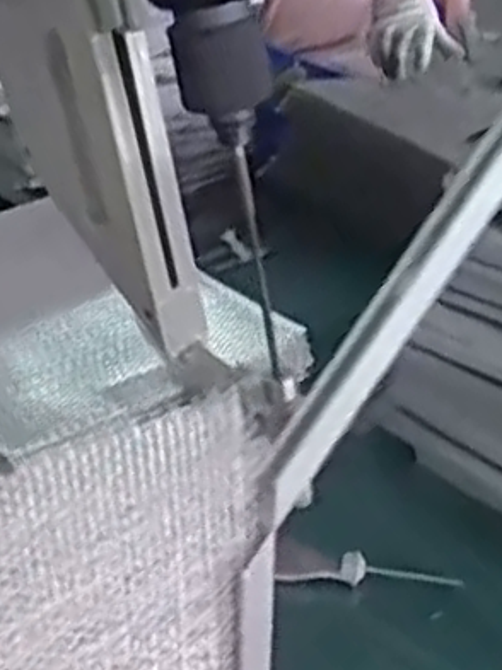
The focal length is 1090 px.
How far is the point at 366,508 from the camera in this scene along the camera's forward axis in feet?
3.040

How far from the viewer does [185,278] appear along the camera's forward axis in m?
0.383

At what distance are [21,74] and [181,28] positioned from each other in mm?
89

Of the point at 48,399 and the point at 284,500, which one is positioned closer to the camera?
the point at 284,500

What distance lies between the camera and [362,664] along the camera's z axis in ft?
3.242

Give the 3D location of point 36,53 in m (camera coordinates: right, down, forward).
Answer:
(-0.069, -0.090, 0.368)

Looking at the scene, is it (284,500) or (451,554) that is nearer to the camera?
(284,500)

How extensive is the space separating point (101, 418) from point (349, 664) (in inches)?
14.64

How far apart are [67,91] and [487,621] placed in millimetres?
658

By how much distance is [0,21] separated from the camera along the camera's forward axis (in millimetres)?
371

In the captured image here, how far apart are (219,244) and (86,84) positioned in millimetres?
1021

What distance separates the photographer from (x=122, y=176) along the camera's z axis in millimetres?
360

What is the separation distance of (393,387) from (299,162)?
45.4 centimetres

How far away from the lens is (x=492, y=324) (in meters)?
0.747

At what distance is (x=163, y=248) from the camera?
376 millimetres

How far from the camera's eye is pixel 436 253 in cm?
31.2

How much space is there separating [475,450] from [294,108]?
543mm

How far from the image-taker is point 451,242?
1.020 ft

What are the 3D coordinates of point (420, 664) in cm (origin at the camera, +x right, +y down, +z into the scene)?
(15.1, 29.4, 94.7)

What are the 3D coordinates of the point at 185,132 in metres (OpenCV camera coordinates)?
(-0.071, -0.221, 1.231)
